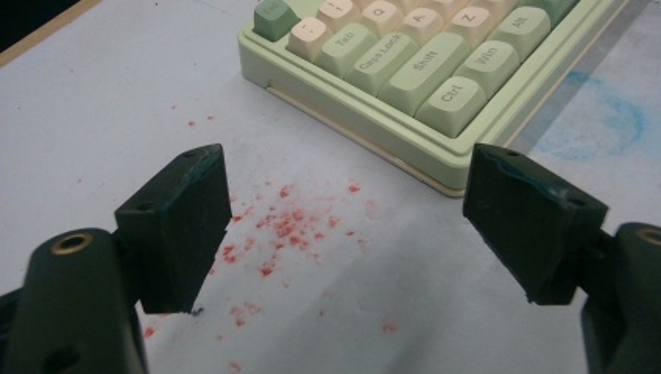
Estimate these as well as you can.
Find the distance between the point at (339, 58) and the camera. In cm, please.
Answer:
14.7 cm
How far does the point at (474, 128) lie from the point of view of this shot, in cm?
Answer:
12.4 cm
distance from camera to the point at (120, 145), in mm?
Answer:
201 mm
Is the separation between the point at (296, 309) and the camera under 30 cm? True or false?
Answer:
true
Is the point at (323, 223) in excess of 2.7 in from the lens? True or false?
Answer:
true
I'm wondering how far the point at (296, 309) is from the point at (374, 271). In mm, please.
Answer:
32 mm
